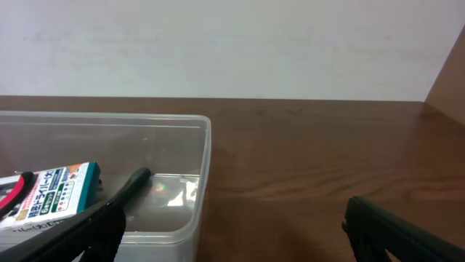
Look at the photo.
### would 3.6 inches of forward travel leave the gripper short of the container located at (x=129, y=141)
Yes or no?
Yes.

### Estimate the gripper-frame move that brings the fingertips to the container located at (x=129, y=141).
The gripper should go 5.6 inches to the left, 3.2 inches down and 8.7 inches forward.

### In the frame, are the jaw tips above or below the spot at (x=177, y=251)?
The jaw tips appear above the spot at (x=177, y=251) in the frame.

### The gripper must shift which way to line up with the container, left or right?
I'd say left.

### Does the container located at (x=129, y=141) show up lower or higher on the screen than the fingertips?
The container located at (x=129, y=141) is higher in the photo.

